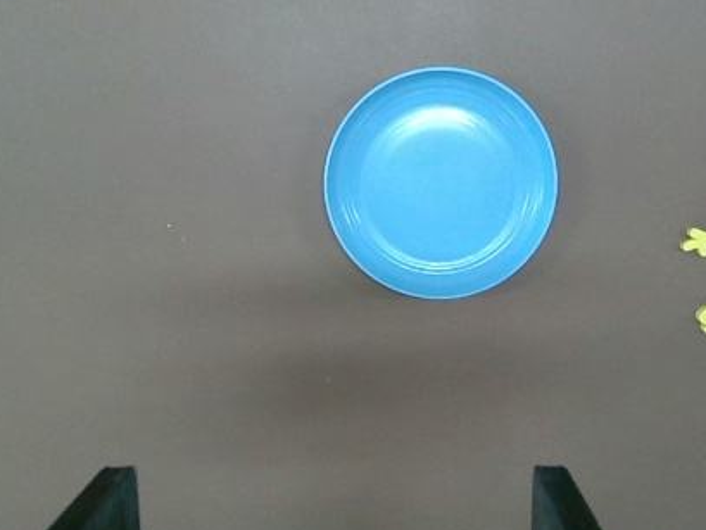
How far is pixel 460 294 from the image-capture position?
58.0 centimetres

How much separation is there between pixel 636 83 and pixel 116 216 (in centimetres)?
47.3

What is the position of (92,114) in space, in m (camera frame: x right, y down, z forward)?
(-0.228, -0.132, 0.588)

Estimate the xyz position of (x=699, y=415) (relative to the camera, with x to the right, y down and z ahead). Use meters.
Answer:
(0.326, 0.141, 0.619)

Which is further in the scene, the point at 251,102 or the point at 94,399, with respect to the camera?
the point at 94,399

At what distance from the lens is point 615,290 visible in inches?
23.58

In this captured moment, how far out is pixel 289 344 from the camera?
62.3cm

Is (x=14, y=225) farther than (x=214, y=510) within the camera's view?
No

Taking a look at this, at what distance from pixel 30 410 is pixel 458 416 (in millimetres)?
403

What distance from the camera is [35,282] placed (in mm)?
622

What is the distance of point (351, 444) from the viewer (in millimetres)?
640

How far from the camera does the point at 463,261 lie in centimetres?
58.9

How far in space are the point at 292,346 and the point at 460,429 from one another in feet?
0.574

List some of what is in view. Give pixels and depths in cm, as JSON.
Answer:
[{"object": "blue plate", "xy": [441, 185], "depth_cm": 58.0}]

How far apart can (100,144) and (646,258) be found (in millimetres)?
497

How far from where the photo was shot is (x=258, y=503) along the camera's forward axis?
2.155 feet

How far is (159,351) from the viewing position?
630 mm
